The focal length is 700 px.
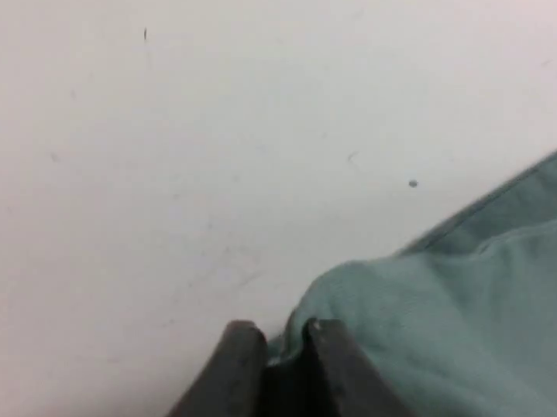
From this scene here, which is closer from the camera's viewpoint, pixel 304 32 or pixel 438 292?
pixel 438 292

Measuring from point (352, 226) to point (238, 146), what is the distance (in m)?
0.05

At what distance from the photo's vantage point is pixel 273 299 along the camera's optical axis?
0.793 feet

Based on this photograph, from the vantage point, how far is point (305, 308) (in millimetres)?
237

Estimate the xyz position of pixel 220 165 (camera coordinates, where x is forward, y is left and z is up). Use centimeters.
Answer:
(26.3, 2.2, 1.6)

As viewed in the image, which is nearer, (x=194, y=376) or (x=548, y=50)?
(x=194, y=376)

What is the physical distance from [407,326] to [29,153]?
0.479 ft

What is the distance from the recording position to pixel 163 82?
0.904ft

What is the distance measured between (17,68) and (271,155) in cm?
10.2

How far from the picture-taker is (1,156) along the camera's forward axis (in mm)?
247

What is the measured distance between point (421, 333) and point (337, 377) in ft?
0.49

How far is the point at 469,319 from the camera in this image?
0.24 m

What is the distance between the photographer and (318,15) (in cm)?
30.8

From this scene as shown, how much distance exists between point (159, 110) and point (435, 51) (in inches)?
5.00

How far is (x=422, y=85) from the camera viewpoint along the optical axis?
300mm

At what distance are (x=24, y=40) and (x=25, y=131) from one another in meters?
0.04

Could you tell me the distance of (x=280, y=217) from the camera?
0.845ft

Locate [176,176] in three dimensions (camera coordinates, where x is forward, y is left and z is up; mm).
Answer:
(257, 38, 12)

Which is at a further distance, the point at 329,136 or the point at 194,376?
the point at 329,136

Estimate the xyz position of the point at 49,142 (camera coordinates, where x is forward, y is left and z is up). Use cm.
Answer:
(25.3, 8.3, 2.4)

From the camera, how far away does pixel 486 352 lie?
0.793ft
